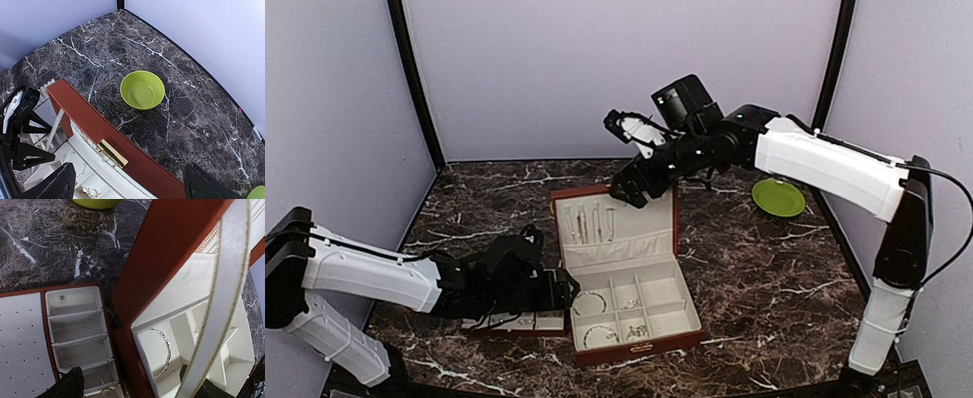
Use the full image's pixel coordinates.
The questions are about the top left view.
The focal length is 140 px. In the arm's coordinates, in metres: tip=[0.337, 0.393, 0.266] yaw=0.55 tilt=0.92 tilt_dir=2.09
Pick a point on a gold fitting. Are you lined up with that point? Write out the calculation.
Gold fitting: pixel (112, 153)
Going straight down, the gripper lands at: (128, 171)
Offset right in the picture ≈ -0.015 m
Offset up in the picture ≈ 0.016 m
Picture right, in the arm's axes = (cos(yaw), sin(yaw)) = (cos(0.55), sin(0.55)) = (0.853, 0.523)
Picture up, in the arm's axes = (-sin(yaw), cos(yaw)) = (-0.523, 0.853)
Move = offset right * picture right + offset up * picture up = -0.015 * (0.853, 0.523) + 0.016 * (-0.523, 0.853) = (-0.021, 0.006) m
Target = tip + move = (0.337, 0.393) + (-0.021, 0.006) = (0.316, 0.399) m
Distance to move = sqrt((-0.021)^2 + 0.006^2) = 0.022 m
Lined up (within 0.02 m)? 0.022 >= 0.02, so no
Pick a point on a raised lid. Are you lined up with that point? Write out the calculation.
Raised lid: pixel (93, 122)
Going straight down, the gripper lands at: (128, 171)
Offset right in the picture ≈ -0.036 m
Offset up in the picture ≈ 0.049 m
Picture right, in the arm's axes = (cos(yaw), sin(yaw)) = (cos(0.55), sin(0.55)) = (0.853, 0.523)
Picture up, in the arm's axes = (-sin(yaw), cos(yaw)) = (-0.523, 0.853)
Move = offset right * picture right + offset up * picture up = -0.036 * (0.853, 0.523) + 0.049 * (-0.523, 0.853) = (-0.056, 0.023) m
Target = tip + move = (0.337, 0.393) + (-0.056, 0.023) = (0.281, 0.416) m
Distance to move = sqrt((-0.056)^2 + 0.023^2) = 0.061 m
Lined up (within 0.02 m)? 0.061 >= 0.02, so no
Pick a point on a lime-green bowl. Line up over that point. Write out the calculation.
Lime-green bowl: pixel (143, 90)
Going straight down, the gripper lands at: (128, 171)
Offset right in the picture ≈ 0.049 m
Offset up in the picture ≈ 0.209 m
Picture right, in the arm's axes = (cos(yaw), sin(yaw)) = (cos(0.55), sin(0.55)) = (0.853, 0.523)
Picture up, in the arm's axes = (-sin(yaw), cos(yaw)) = (-0.523, 0.853)
Move = offset right * picture right + offset up * picture up = 0.049 * (0.853, 0.523) + 0.209 * (-0.523, 0.853) = (-0.068, 0.204) m
Target = tip + move = (0.337, 0.393) + (-0.068, 0.204) = (0.269, 0.597) m
Distance to move = sqrt((-0.068)^2 + 0.204^2) = 0.215 m
Already lined up (within 0.02 m)? 0.215 >= 0.02, so no
